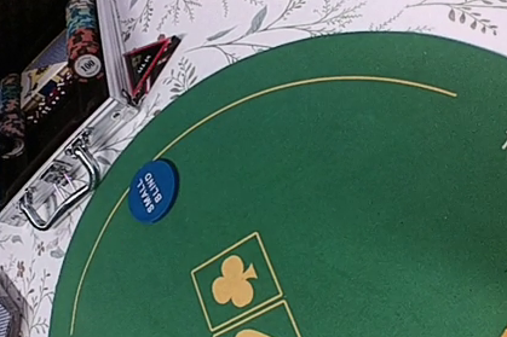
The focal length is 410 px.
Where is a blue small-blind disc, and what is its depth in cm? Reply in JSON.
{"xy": [153, 186], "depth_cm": 29.7}
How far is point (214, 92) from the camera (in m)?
0.29
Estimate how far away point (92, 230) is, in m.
0.33
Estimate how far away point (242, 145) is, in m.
0.27
